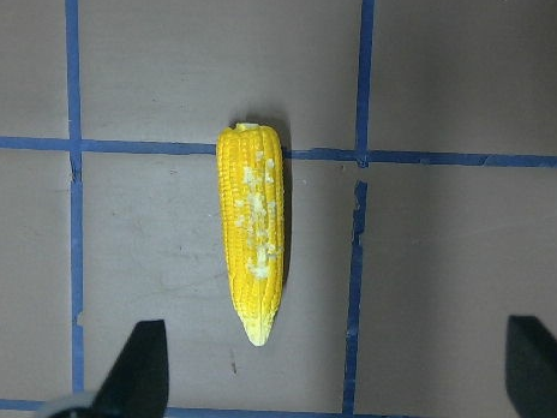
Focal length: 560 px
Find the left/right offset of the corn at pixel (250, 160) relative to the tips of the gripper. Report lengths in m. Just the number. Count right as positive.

-0.043

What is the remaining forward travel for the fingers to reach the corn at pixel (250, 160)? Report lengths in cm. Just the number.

25.6

